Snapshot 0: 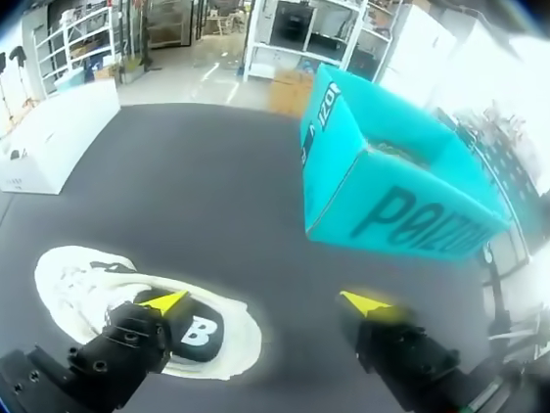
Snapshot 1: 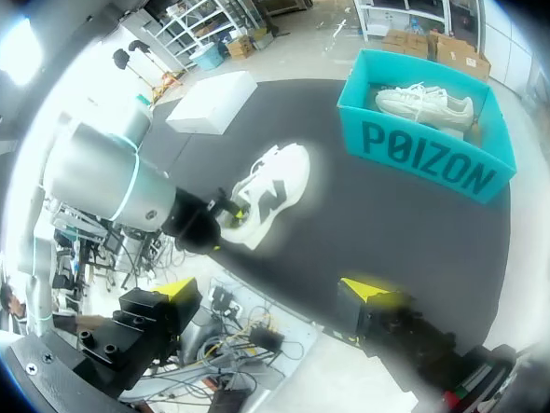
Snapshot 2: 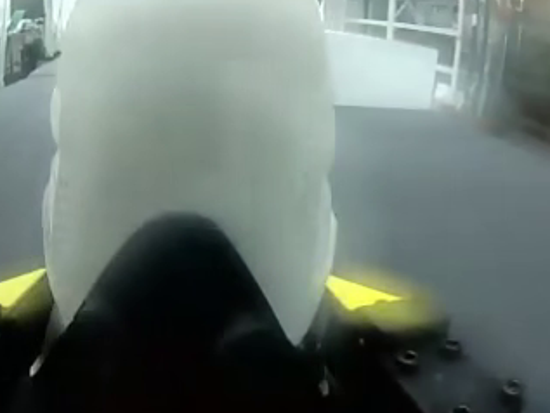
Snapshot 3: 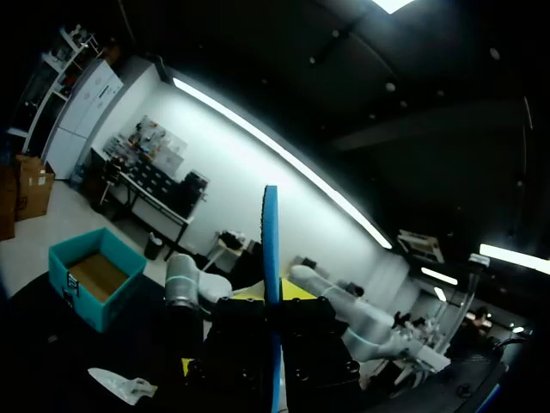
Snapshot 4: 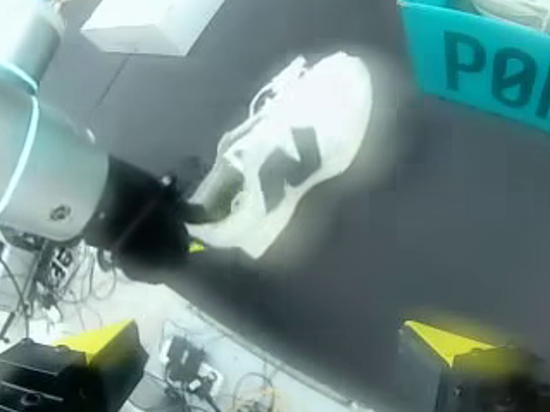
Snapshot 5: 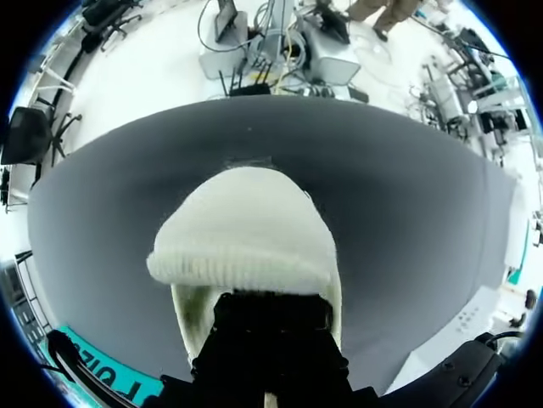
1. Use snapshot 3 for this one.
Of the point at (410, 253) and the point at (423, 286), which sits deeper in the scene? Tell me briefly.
The point at (423, 286) is farther.
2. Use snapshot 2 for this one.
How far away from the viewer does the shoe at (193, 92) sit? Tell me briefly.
Around 6.2 centimeters.
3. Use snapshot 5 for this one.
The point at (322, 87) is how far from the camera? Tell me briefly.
Roughly 74.2 centimeters.
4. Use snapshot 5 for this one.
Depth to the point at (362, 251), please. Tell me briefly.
Around 15.3 centimeters.
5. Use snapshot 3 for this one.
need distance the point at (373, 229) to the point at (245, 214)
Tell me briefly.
282.1 centimeters or so.
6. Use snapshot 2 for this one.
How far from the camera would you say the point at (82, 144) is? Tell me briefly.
About 6.3 centimeters.
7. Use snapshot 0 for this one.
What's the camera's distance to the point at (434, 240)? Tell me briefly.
Maybe 25.0 centimeters.
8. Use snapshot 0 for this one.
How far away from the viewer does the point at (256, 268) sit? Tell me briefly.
Its depth is about 23.9 centimeters.
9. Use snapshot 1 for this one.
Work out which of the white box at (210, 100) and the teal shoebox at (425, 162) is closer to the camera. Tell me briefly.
The teal shoebox is in front.
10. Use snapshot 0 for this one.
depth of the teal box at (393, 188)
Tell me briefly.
Its depth is about 18.3 centimeters.
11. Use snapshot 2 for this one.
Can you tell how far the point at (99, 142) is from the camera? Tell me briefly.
6.3 centimeters or so.
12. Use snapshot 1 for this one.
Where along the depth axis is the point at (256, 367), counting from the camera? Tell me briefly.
The camera is 80.6 centimeters from the point at (256, 367).
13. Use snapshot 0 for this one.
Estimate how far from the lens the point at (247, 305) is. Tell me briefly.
Its depth is about 21.1 centimeters.
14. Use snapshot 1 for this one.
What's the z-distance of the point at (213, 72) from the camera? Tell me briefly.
Close to 301.3 centimeters.
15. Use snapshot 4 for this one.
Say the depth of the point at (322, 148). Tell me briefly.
I'd say 38.7 centimeters.
